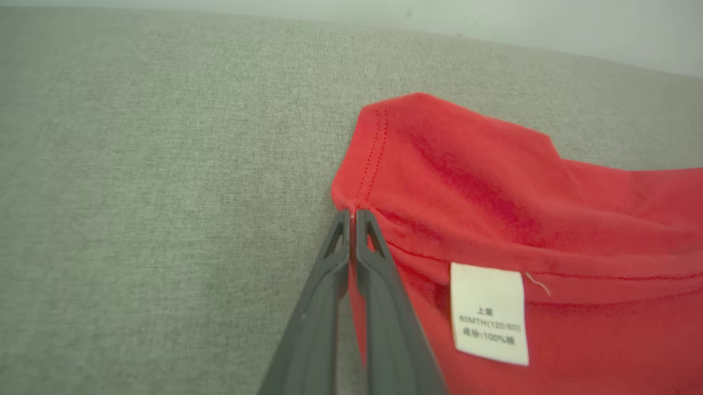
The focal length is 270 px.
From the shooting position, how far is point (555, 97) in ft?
0.645

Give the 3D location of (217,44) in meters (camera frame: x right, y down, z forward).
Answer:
(-0.088, -0.098, 0.176)

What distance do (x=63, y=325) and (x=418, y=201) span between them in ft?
0.480

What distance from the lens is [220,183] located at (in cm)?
12.2

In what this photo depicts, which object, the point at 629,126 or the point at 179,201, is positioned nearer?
the point at 179,201

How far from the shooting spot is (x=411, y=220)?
4.65 inches

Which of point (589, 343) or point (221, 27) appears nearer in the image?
point (589, 343)

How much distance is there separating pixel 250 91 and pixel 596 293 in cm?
20.2

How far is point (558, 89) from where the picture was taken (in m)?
0.204

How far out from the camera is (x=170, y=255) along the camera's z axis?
0.105m

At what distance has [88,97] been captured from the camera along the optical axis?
0.460ft

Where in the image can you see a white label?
(489, 313)

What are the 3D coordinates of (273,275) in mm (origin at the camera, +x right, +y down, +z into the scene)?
(-30, 34, 106)

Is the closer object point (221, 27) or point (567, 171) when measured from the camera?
point (567, 171)

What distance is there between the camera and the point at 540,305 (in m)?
0.114

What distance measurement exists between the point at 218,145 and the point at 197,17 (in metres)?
0.130

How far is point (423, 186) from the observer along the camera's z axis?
12.9cm

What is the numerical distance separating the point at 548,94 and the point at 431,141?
13.4 cm
